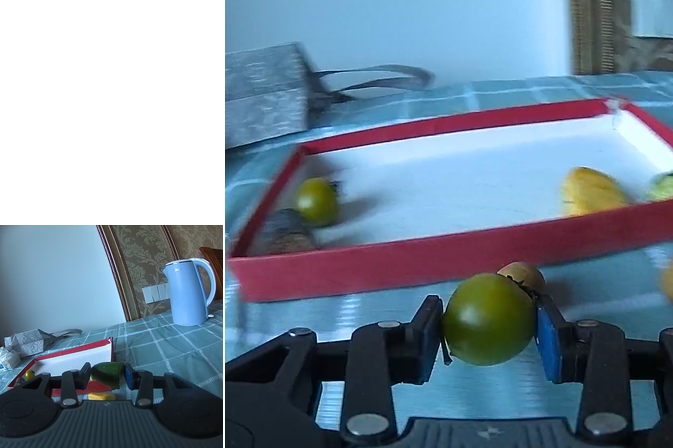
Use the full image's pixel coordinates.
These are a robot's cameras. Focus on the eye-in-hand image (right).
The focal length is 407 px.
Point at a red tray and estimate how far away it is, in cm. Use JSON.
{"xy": [469, 255], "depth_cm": 21.1}
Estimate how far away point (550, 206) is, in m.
0.284
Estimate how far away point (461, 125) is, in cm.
37.5
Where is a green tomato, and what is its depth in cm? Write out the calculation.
Location: (489, 320)
Edge pixels: (489, 273), (489, 366)
Apparent size = 366 - 273 = 93 px
Physical size ~ 3.1 cm
Depth = focal length * physical size / apparent size = 407 * 3.1 / 93 = 13.6 cm
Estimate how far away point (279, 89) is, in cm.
45.1
